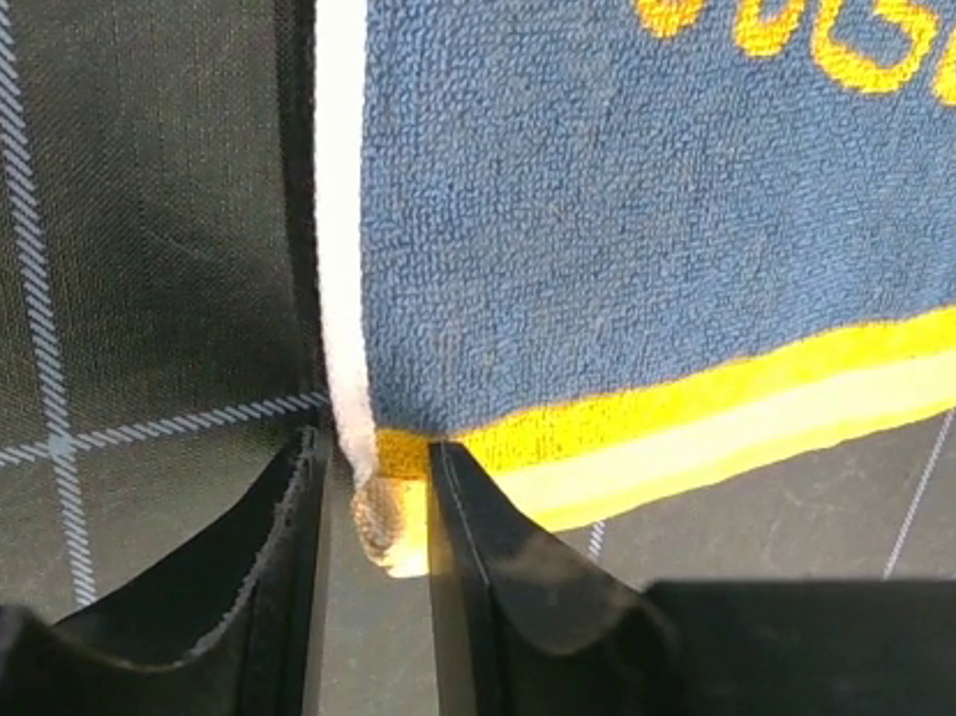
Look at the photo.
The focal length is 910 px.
The towel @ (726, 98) sits 82 millimeters from the gripper's fingertips.
